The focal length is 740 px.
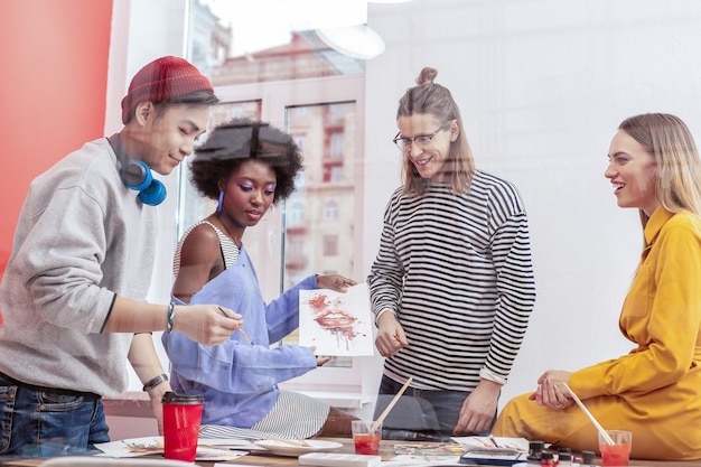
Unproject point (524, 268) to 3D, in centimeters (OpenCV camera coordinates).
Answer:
(48, 10, 203)

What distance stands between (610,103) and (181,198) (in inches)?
50.8

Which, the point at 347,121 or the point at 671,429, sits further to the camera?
the point at 347,121

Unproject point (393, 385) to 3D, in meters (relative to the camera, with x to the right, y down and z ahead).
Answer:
(0.12, 0.44, 2.12)

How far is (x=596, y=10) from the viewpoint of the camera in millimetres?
2053

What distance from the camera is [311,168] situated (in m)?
2.27

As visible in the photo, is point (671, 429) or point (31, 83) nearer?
point (671, 429)

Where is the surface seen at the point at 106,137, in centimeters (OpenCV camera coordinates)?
(-73, -29, 223)

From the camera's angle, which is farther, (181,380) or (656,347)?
(181,380)

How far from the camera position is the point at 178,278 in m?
2.22

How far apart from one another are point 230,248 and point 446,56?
2.81ft

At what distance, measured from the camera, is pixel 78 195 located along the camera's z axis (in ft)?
6.42

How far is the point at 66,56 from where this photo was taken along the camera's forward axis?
249 centimetres

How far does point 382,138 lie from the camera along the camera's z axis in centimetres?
221

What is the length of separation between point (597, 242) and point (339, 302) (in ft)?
2.44

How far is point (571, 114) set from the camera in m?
2.04

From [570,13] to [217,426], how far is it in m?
1.55

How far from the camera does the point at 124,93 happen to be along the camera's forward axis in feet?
7.95

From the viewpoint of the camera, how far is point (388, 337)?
2139 mm

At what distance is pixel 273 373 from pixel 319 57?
39.1 inches

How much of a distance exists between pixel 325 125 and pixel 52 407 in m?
1.11
